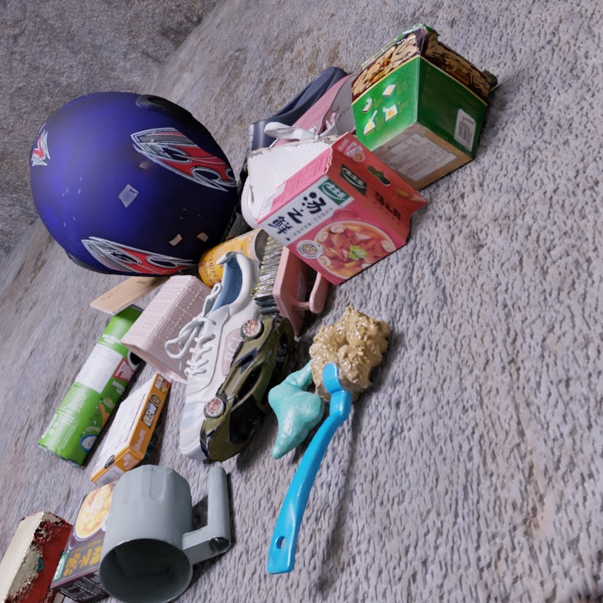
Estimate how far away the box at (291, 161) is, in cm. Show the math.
Edges: (250, 226), (349, 133)
True size across the line of sight ~ 15.0 cm
Size in the image = sqrt((349 - 250)**2 + (226 - 133)**2) = 136 px
Focal length ~ 860 px
Depth = focal length * true size / size in the image = 860 * 15.0 / 136 = 94.9 cm
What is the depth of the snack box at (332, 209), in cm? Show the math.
Edges: (300, 169), (393, 252)
True size across the line of sight ~ 12.3 cm
Size in the image = sqrt((393 - 300)**2 + (252 - 169)**2) = 125 px
Depth = focal length * true size / size in the image = 860 * 12.3 / 125 = 84.6 cm
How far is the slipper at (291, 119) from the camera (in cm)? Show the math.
Edges: (344, 70), (242, 196)
True size across the line of sight ~ 23.5 cm
Size in the image = sqrt((344 - 242)**2 + (196 - 70)**2) = 162 px
Depth = focal length * true size / size in the image = 860 * 23.5 / 162 = 124.8 cm
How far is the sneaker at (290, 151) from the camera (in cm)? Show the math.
Edges: (355, 77), (241, 195)
True size across the line of sight ~ 20.1 cm
Size in the image = sqrt((355 - 241)**2 + (195 - 77)**2) = 164 px
Depth = focal length * true size / size in the image = 860 * 20.1 / 164 = 105.4 cm
